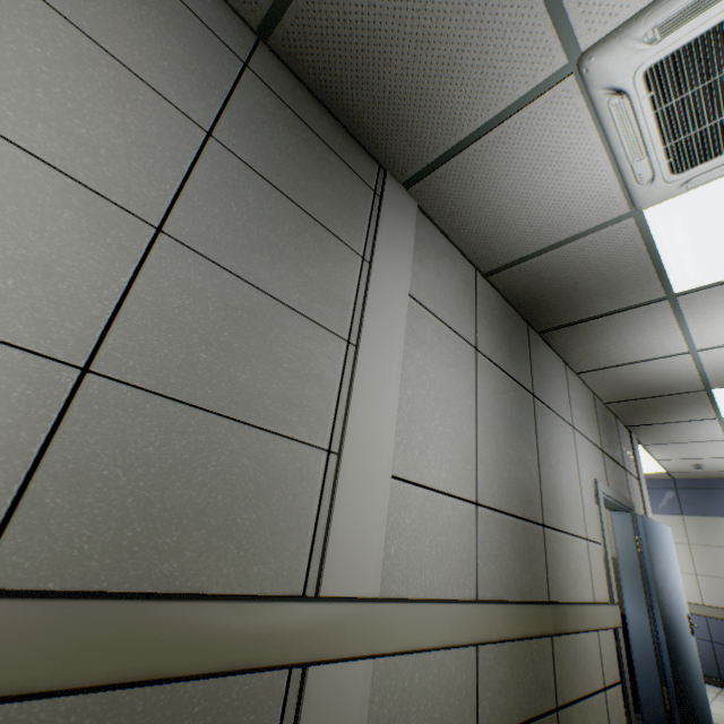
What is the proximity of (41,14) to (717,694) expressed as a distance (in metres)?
9.76

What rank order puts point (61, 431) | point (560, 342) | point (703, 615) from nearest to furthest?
1. point (61, 431)
2. point (560, 342)
3. point (703, 615)

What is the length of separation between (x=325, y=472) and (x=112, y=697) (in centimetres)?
77

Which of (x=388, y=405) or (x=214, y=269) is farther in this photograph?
(x=388, y=405)

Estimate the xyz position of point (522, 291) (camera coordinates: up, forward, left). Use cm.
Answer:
(57, 292, -129)

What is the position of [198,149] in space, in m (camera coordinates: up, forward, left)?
(0.76, 1.29, 0.58)

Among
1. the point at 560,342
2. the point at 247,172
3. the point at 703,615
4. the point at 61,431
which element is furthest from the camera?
the point at 703,615

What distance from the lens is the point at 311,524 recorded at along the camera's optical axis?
1269mm

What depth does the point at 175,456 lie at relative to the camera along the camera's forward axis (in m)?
1.02

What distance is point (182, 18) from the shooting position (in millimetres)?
1379

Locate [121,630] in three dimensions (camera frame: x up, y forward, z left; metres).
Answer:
(-0.61, 0.82, 0.54)

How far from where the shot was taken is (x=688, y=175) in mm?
1871

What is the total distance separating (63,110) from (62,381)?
2.55ft

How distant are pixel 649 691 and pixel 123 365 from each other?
5.51 metres

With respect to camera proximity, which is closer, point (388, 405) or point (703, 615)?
point (388, 405)

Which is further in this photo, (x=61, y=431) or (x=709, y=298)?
(x=709, y=298)

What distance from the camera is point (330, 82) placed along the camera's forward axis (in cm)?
176

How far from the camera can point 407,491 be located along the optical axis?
167 cm

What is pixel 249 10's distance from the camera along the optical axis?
1.56 m

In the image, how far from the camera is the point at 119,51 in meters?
1.17

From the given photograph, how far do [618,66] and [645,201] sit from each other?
2.69ft

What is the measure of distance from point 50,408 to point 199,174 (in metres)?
0.89

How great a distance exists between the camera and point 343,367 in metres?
1.55
